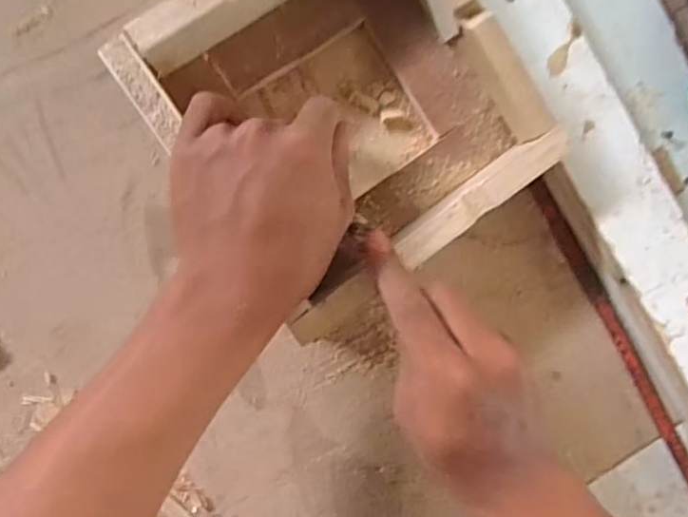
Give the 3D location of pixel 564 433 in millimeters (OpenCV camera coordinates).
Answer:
(157, 125, 424)

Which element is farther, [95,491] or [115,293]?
[115,293]

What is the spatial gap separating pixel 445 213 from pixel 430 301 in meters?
0.054

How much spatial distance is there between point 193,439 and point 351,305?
0.114 meters

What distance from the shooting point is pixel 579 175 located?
14.95 inches

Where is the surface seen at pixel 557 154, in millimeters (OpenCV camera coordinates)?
(124, -60, 350)

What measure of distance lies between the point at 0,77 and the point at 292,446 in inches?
12.09

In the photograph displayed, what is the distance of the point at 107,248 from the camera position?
400 mm

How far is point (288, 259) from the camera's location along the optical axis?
0.304 meters

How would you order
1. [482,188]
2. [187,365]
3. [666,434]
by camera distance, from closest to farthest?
[187,365] < [482,188] < [666,434]

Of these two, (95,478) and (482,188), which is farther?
(482,188)

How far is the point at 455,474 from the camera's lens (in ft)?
1.047

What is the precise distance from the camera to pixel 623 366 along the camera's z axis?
16.78 inches

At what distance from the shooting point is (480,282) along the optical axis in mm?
416

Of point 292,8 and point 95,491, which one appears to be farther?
point 292,8

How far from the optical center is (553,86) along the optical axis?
14.84 inches

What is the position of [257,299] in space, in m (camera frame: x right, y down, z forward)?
(-0.043, 0.021, 0.300)

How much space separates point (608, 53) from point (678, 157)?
8.4 cm

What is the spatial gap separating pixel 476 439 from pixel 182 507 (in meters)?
0.220

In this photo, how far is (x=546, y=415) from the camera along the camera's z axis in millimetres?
421

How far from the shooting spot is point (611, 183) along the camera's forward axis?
0.381 meters

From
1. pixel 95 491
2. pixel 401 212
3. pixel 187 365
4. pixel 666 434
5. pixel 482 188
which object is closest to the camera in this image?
pixel 95 491

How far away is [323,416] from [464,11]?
0.894 ft
